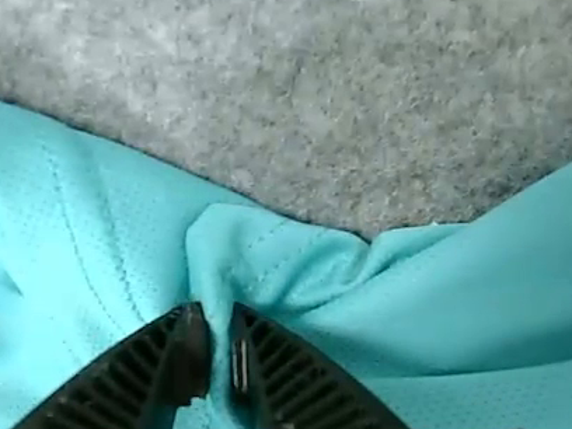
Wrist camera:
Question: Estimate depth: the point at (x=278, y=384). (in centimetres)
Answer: around 10.5 centimetres

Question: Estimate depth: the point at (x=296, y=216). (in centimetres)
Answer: around 12.8 centimetres

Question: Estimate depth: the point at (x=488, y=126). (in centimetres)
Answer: around 12.7 centimetres

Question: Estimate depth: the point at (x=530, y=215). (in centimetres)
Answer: around 12.4 centimetres

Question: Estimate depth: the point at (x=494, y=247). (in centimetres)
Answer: around 12.5 centimetres

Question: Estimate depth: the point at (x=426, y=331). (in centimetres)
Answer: around 12.9 centimetres

